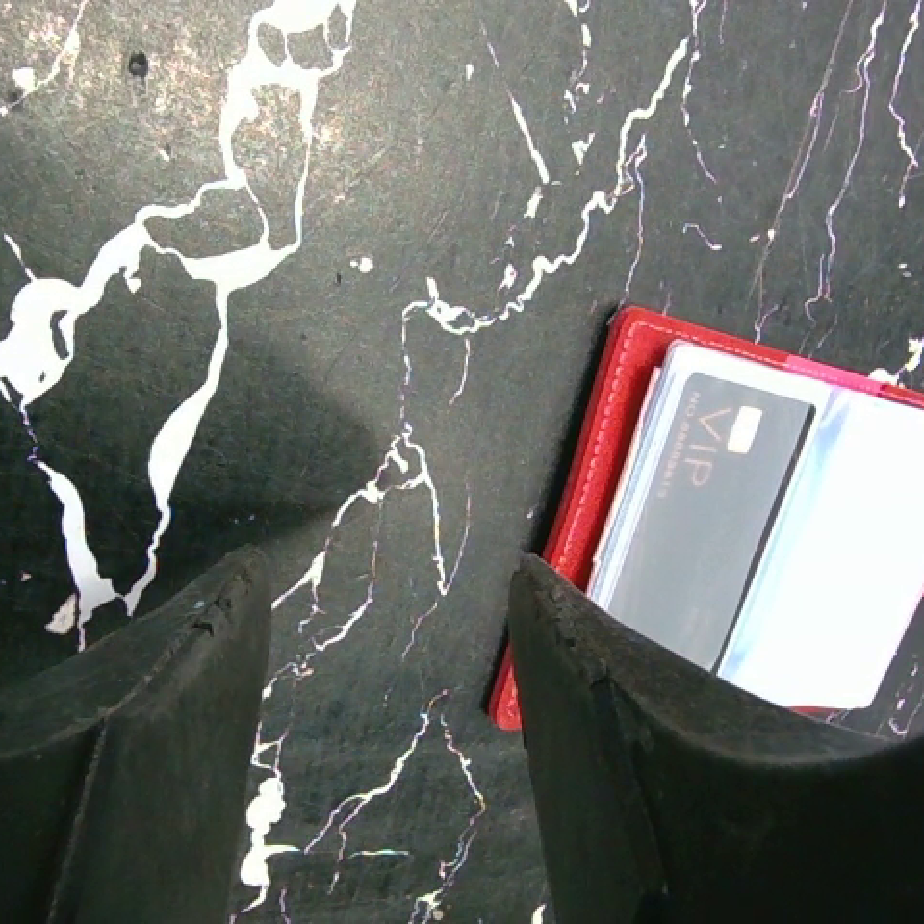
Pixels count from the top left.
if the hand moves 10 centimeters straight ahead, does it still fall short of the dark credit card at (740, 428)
no
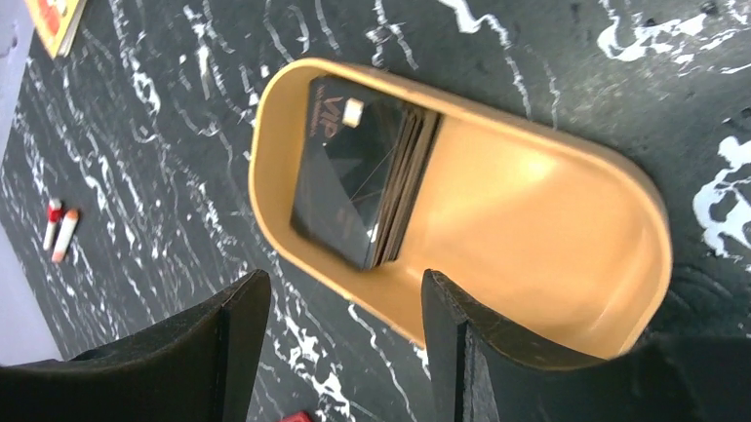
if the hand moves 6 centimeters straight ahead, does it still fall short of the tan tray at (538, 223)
no
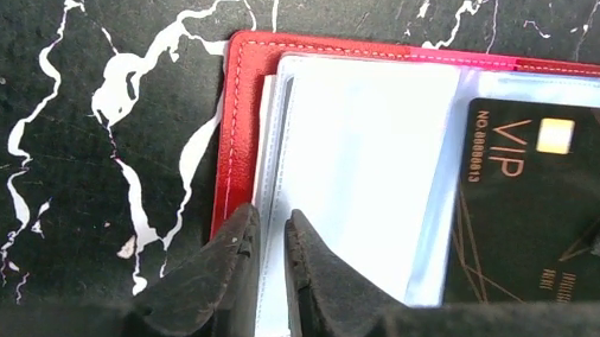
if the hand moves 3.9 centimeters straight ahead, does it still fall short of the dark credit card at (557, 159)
no
